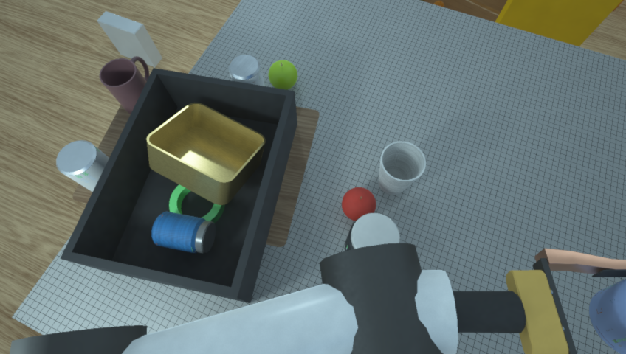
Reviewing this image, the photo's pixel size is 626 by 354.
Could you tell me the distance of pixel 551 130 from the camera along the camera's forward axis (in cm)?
79.7

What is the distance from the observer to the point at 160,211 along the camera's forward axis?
0.725 meters

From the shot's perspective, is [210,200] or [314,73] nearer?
[210,200]

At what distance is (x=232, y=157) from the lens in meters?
0.749

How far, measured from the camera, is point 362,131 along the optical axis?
31.50 inches

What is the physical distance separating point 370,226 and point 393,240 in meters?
0.044

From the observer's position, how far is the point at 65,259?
57.0 centimetres

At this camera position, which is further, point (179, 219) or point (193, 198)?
point (193, 198)

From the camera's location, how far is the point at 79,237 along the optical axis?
0.586m

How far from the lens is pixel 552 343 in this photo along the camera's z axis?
325 mm

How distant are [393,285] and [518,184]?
555 mm

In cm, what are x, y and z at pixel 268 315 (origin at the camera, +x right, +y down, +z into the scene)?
(-4.2, 13.0, 33.0)

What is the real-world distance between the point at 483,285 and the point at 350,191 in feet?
1.004

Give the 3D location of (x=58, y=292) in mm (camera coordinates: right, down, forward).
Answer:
(-482, 219, 665)

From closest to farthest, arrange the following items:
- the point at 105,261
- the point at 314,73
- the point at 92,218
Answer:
1. the point at 105,261
2. the point at 92,218
3. the point at 314,73

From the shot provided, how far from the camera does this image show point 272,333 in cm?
31.7

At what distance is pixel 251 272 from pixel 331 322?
0.315 m
